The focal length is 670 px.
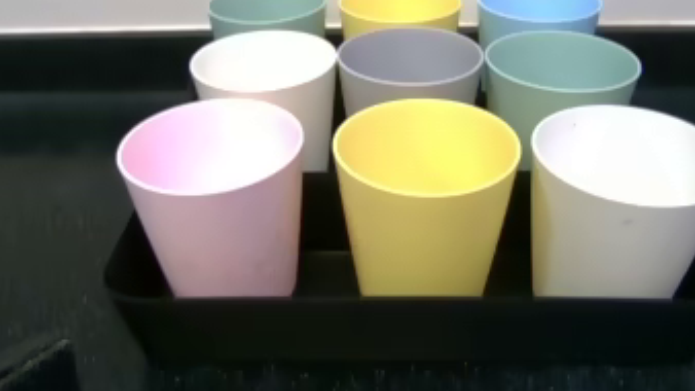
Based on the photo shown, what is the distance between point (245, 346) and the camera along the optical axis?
279mm

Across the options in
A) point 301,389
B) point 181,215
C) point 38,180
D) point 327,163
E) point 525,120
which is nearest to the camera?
point 181,215

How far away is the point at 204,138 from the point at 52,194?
0.165 meters

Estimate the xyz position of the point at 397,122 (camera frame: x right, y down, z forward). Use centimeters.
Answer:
(2.2, -3.2, 28.8)

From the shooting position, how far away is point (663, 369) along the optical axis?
27.7cm

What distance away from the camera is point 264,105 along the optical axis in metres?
0.286

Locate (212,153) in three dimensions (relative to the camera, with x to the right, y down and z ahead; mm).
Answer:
(-58, -19, 292)

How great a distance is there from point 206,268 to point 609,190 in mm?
175

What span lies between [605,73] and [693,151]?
0.090 meters

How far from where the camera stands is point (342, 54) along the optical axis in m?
0.351

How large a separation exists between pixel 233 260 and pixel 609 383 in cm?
16.1

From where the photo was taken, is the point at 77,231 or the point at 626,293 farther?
the point at 77,231

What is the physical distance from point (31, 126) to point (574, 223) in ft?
1.275

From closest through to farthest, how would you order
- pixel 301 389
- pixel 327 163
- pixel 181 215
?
pixel 181 215 → pixel 301 389 → pixel 327 163

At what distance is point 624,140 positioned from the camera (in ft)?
0.925

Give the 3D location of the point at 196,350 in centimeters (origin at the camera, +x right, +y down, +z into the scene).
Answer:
(-6.3, 6.5, 28.2)

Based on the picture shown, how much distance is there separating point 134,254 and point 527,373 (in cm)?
17.7

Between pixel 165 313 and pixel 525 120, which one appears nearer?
pixel 165 313

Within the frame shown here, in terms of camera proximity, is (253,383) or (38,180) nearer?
(253,383)

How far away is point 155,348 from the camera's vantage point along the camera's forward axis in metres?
0.282

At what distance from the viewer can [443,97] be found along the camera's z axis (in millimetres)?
321

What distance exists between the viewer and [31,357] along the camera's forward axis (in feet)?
0.293

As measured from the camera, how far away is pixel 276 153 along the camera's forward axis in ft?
0.943
